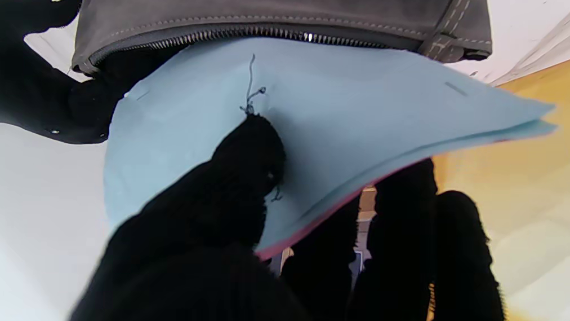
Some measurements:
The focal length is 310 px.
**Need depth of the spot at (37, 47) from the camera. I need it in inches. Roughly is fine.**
18 in.

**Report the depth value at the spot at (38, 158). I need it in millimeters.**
About 918 mm from the camera.

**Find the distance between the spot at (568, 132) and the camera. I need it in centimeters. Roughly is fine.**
It's about 36 cm away.

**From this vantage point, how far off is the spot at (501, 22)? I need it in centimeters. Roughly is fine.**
Roughly 33 cm.

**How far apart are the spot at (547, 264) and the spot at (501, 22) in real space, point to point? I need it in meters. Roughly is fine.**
Best guess: 0.27 m.

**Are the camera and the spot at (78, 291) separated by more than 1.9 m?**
No.

